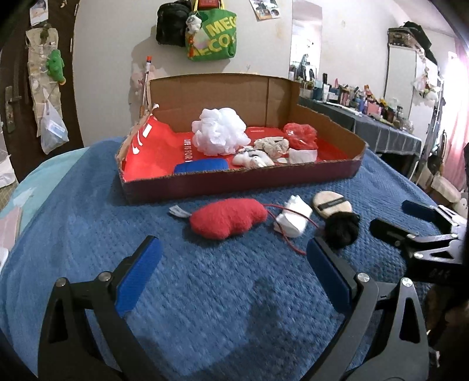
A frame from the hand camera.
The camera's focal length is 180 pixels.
For the red puff located at (x=220, y=220) versus the cardboard box, closer to the camera is the red puff.
To grasp the red puff located at (x=220, y=220), the gripper must open about 34 millimetres.
In camera coordinates, the blue cloth located at (x=241, y=307) has a depth of 113 millimetres.
A ruler laid along the red puff located at (x=220, y=220) would read about 72 millimetres.
The 3D distance between the cardboard box located at (x=263, y=101) and the blue cloth located at (x=241, y=307) comes to 431 millimetres.
